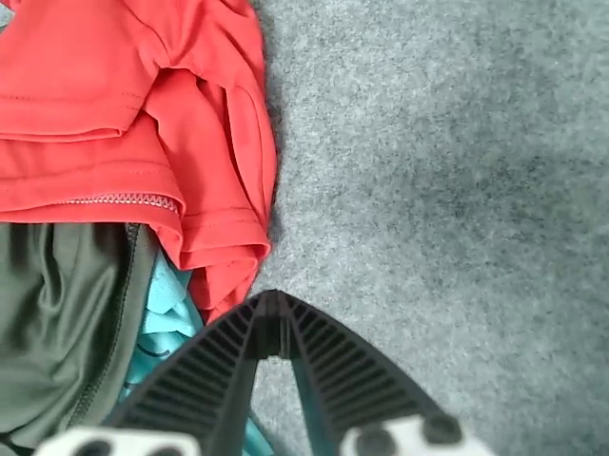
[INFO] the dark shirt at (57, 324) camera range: 0.205 metres.
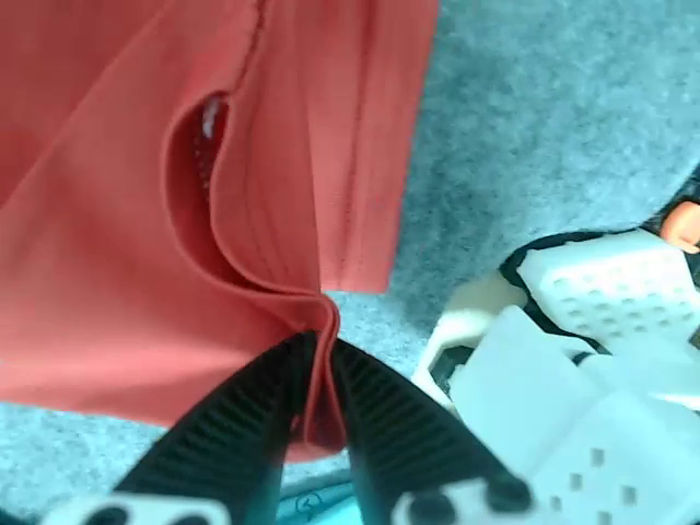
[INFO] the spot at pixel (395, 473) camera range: 0.084 metres.
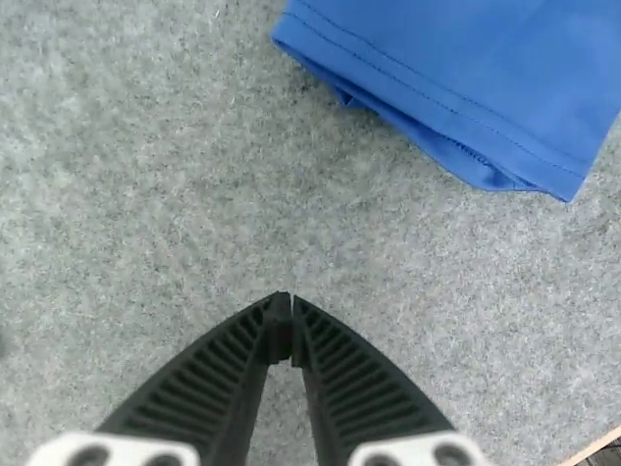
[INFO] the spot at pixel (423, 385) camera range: 0.226 metres.
